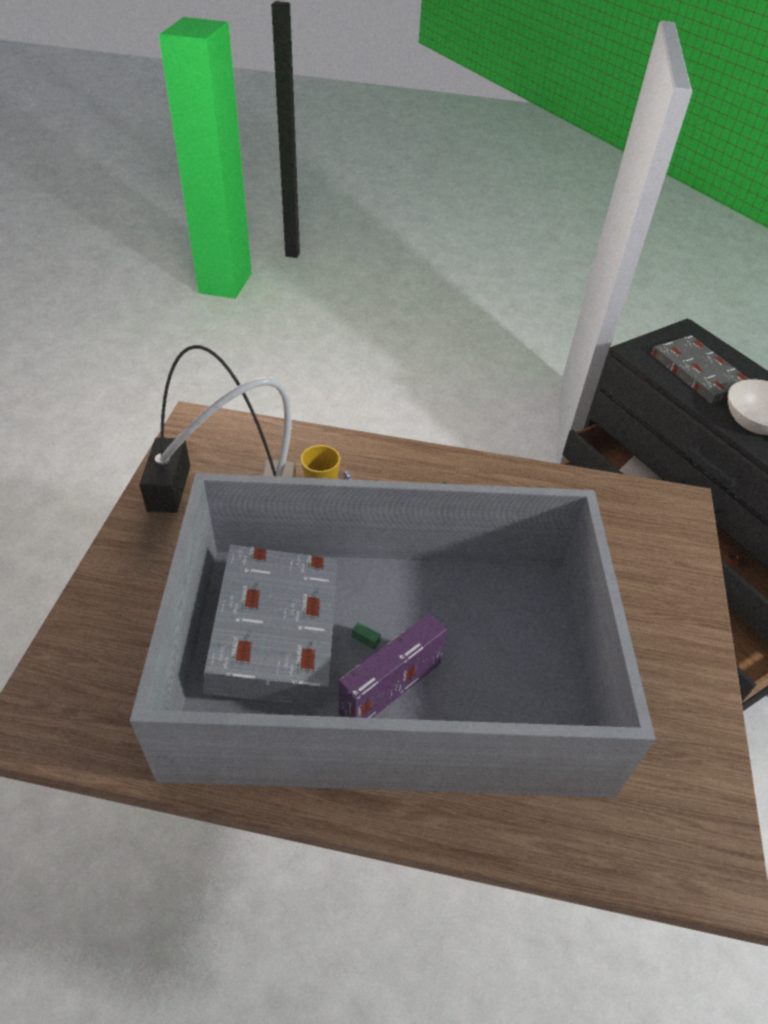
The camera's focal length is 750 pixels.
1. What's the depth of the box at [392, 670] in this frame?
98.7 cm.
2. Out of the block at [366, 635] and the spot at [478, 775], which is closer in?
The spot at [478, 775].
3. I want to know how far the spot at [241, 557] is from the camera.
112.0 cm.
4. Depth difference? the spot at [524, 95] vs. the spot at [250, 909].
324.6 cm.
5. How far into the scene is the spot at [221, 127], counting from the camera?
261.0 cm.
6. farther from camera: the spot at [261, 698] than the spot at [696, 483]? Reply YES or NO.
NO.
